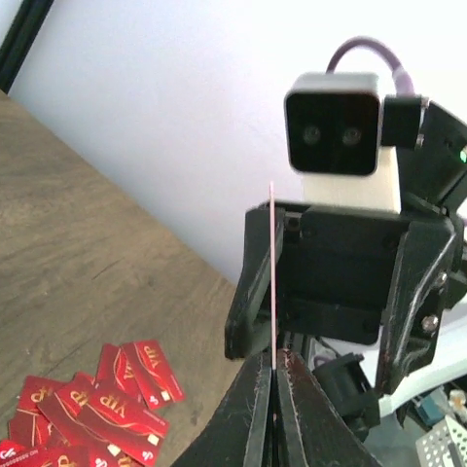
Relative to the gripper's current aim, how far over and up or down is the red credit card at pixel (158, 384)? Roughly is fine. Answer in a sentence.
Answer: Move 131 millimeters to the left and 267 millimeters down to align with the red credit card at pixel (158, 384).
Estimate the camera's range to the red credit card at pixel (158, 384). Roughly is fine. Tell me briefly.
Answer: 437 millimeters, roughly.
